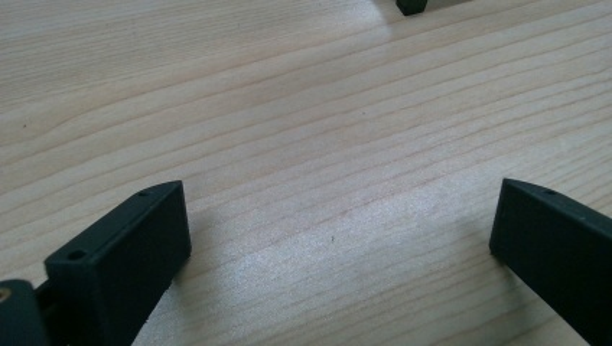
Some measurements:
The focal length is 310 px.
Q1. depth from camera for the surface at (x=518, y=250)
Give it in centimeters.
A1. 6.3cm

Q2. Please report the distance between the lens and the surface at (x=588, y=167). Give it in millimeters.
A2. 86mm

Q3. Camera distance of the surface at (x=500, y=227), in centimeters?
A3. 6.7cm

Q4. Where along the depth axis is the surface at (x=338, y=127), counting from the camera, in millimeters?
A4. 92mm

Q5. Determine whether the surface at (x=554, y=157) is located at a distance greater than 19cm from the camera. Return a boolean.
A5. false

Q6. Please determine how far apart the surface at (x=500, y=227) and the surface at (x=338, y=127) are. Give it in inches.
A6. 1.9in

